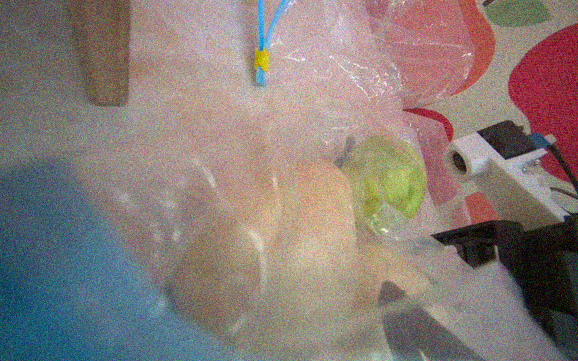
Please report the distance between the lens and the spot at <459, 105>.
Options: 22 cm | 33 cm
33 cm
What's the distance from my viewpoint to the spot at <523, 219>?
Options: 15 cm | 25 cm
15 cm
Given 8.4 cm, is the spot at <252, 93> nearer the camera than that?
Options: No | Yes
No
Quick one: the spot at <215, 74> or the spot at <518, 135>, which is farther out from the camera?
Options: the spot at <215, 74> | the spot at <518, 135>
the spot at <518, 135>
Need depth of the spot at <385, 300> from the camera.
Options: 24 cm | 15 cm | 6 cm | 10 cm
10 cm
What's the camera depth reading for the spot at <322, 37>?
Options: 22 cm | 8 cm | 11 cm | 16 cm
22 cm
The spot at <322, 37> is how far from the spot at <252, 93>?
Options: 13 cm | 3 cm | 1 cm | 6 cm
13 cm
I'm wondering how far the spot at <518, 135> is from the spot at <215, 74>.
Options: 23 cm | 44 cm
23 cm
